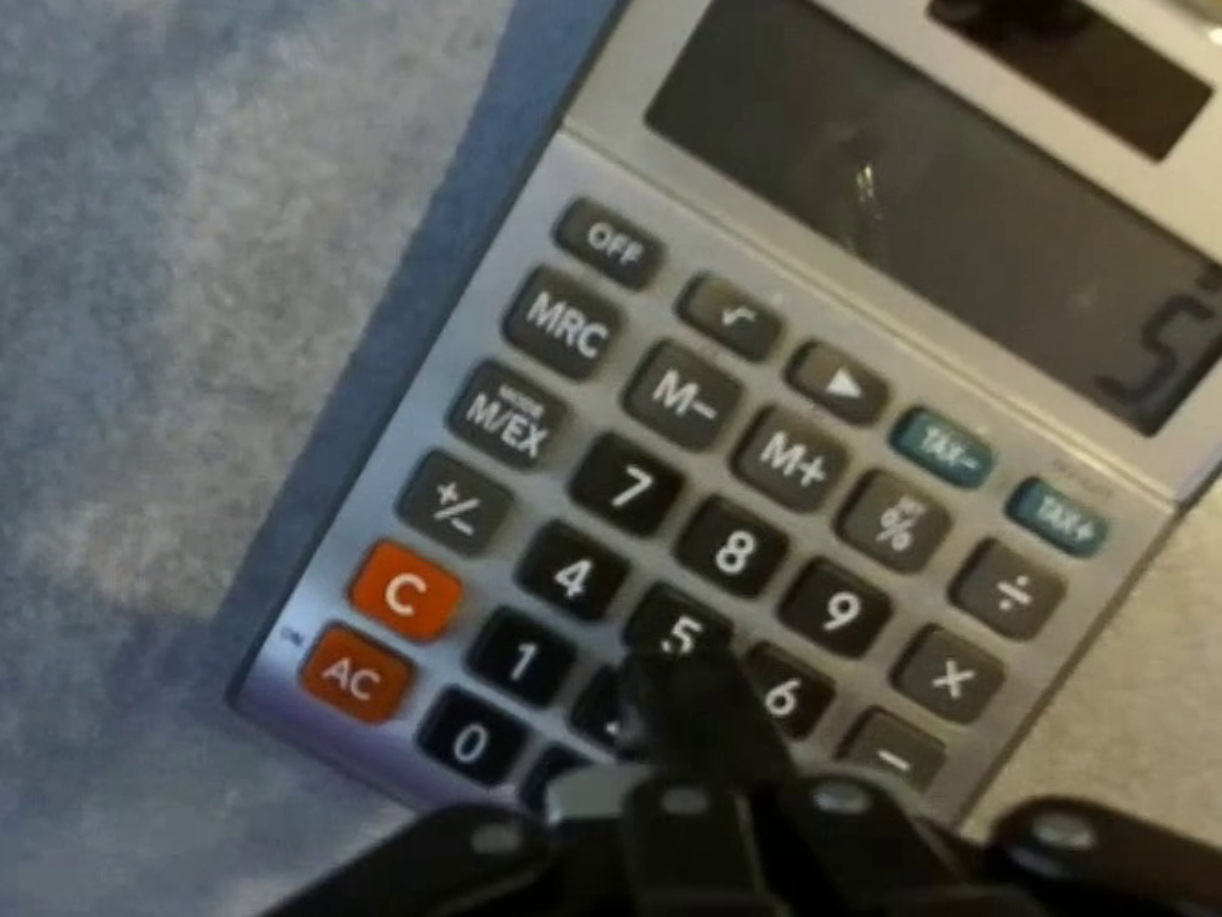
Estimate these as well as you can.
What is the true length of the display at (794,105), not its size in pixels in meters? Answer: 0.083 m
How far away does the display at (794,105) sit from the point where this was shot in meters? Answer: 0.175 m
